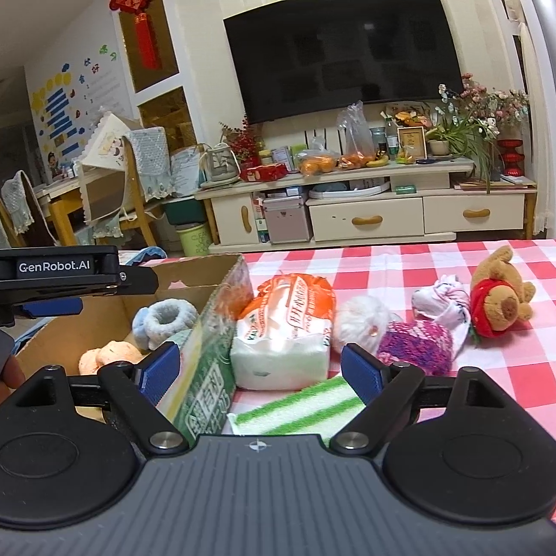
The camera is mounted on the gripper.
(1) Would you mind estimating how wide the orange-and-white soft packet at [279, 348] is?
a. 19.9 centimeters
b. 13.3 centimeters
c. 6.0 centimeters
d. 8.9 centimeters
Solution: d. 8.9 centimeters
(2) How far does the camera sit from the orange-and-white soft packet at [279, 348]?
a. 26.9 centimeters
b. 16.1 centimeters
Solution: a. 26.9 centimeters
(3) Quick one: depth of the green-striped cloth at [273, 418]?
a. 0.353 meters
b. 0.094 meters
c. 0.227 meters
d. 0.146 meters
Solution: c. 0.227 meters
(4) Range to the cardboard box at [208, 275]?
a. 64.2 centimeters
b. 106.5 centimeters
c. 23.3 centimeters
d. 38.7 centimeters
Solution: d. 38.7 centimeters
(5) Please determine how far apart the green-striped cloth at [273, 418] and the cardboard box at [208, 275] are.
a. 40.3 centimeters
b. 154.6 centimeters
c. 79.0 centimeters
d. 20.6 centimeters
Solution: d. 20.6 centimeters
